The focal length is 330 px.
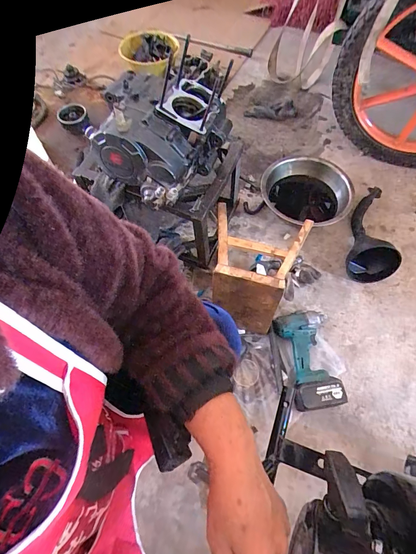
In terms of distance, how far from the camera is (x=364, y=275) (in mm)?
1017

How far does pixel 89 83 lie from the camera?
4.580 feet

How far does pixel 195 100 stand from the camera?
74.6 centimetres

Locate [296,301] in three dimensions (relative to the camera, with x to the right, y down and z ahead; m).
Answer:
(0.260, 0.072, 0.973)

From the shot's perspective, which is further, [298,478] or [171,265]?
[298,478]

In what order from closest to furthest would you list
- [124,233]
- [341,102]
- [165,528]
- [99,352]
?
[99,352] < [124,233] < [165,528] < [341,102]

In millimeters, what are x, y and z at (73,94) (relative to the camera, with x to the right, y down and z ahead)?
(-582, -790, 1423)

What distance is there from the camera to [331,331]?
0.929 meters

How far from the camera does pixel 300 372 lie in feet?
2.686

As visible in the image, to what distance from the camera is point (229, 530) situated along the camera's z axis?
0.946 feet

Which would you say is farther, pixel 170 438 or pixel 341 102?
pixel 341 102

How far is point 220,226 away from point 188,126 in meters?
0.237

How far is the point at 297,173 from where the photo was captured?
114.4 centimetres

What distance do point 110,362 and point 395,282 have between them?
95.1cm

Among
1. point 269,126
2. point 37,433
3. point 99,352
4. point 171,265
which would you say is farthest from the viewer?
point 269,126

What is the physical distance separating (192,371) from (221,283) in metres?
0.422

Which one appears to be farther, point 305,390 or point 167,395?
point 305,390

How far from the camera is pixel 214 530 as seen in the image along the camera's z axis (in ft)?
0.970

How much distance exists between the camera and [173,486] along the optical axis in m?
0.761

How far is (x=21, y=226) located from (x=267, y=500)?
304 mm

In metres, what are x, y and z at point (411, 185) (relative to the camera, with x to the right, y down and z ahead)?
(0.724, -0.324, 1.171)

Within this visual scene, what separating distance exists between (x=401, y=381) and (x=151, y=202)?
2.578 ft

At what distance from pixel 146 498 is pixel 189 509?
3.96 inches
